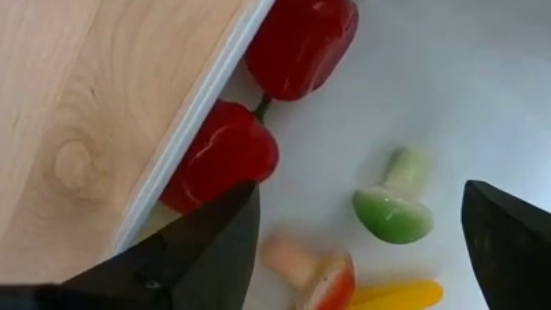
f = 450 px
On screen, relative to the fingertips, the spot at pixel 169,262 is lower.
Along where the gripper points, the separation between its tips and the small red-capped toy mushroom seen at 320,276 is 43mm.
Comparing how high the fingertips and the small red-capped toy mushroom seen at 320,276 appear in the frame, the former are higher.
